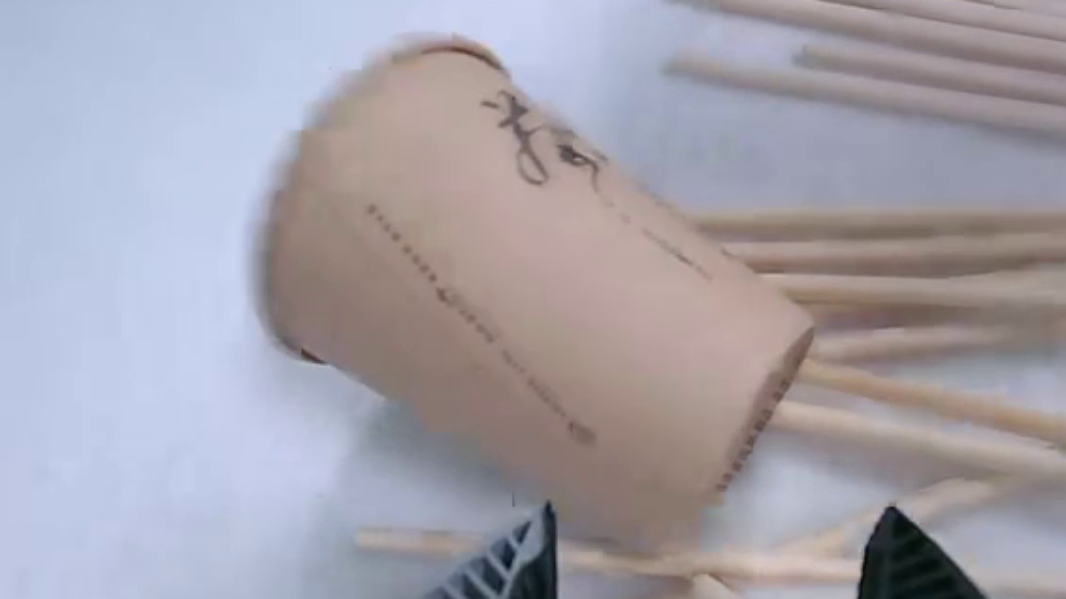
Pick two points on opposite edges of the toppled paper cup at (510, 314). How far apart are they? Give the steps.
Actual size ≈ 4.9 cm
Edge pixels: (440, 428), (608, 160)
Apparent size = √((608 − 440)² + (428 − 160)²) = 316 px
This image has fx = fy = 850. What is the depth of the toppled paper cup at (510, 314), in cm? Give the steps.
Distance = focal length × actual size / apparent size = 850 × 4.9 / 316 = 13.2 cm
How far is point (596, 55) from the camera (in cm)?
20.9
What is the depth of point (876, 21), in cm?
19.1
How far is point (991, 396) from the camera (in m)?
0.162
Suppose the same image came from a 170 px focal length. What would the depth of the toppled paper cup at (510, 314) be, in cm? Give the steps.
Distance = focal length × actual size / apparent size = 170 × 4.9 / 316 = 2.6 cm
